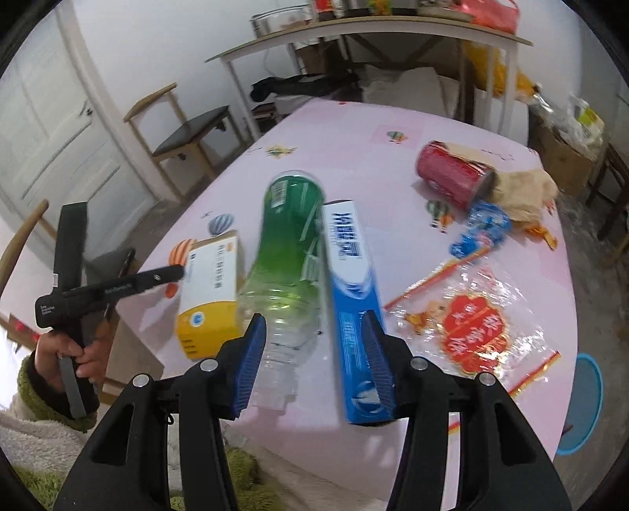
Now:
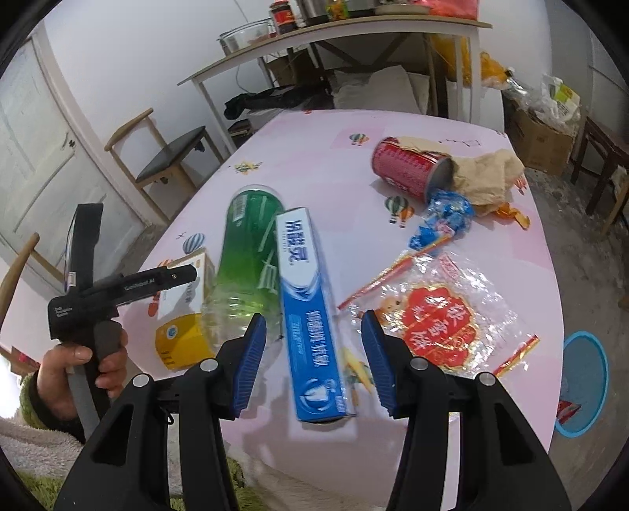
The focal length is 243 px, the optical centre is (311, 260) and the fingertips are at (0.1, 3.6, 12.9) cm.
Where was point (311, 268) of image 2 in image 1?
[363, 265]
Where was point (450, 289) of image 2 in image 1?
[488, 299]
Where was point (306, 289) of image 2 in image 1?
[359, 287]
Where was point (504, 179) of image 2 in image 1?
[541, 199]
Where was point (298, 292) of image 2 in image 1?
[350, 289]
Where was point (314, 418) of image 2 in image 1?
[366, 421]
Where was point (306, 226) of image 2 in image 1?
[355, 220]
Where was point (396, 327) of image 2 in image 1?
[438, 332]
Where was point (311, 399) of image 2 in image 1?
[364, 401]
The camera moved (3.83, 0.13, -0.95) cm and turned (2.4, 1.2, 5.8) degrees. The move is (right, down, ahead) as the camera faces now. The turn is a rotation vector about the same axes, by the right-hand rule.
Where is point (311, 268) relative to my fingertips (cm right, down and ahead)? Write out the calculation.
Match in image 1: (363, 265)
Lens distortion: small
With the camera's turn undone = (363, 265) rotated by (-2.4, -1.2, -5.8) degrees = (359, 270)
Parallax in x = 359 - 311 = 48 px
Pixels from centre = 359 - 311 = 48 px
Depth = (focal length * move right - pixels from centre * move ahead) / parallax = (243 * 3.83 - 48 * (-0.95)) / 48 = (930.69 - (-45.6)) / 48 = 976.29 / 48 = 20.3 cm
Right of the camera = (x - centre x) * depth / focal length = (311 - 311) * 20.3 / 243 = 0.0 cm
Down from the camera = (y - centre y) * depth / focal length = (268 - 260) * 20.3 / 243 = 0.7 cm
From the fingertips = (right, down, depth) - fingertips = (0.0, 0.7, 20.3) - (0.1, 3.6, 12.9) = (-0.1, -2.9, 7.4) cm
Between the fingers? no
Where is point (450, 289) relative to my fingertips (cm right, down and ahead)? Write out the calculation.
Match in image 1: (488, 299)
Lens distortion: too large to triangulate
Depth by eye ~ 18.7 cm
Right of the camera ~ 12.2 cm
Down from the camera ~ 2.5 cm
From the fingertips = (right, down, depth) - fingertips = (12.2, 2.5, 18.7) - (0.1, 3.6, 12.9) = (12.1, -1.1, 5.8) cm
Between the fingers? no
